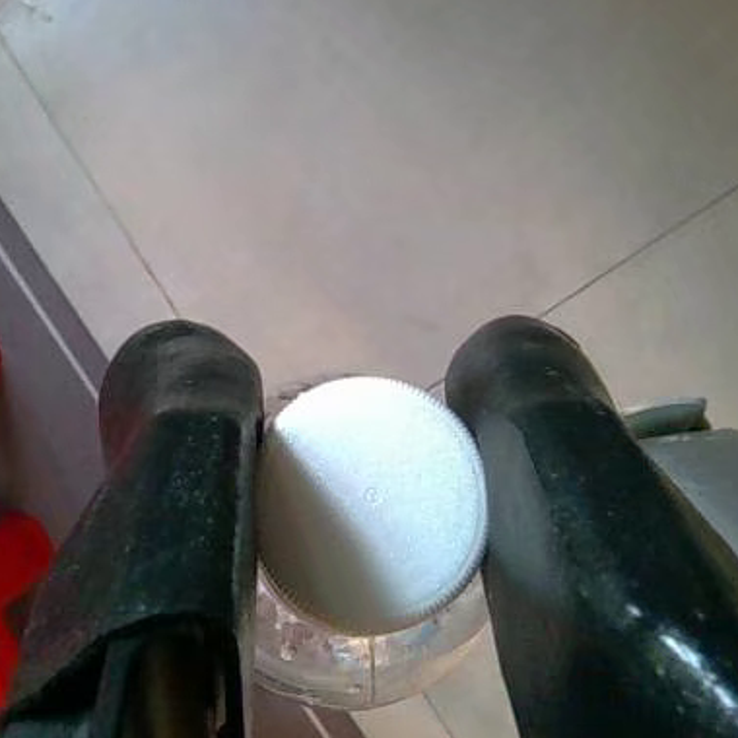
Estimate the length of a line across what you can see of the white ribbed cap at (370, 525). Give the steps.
Physical span ≈ 2.7 cm
Edges: (370, 377), (370, 634)
Span in the image = 634 - 377 = 257 px
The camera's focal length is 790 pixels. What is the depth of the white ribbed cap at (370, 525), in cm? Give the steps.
Depth = focal length * physical span / span in the image = 790 * 2.7 / 257 = 8.3 cm
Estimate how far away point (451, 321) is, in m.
0.658
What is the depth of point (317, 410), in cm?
8.7
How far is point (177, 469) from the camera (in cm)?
6.3
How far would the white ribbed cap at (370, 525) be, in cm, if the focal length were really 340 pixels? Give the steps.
Depth = focal length * physical span / span in the image = 340 * 2.7 / 257 = 3.6 cm
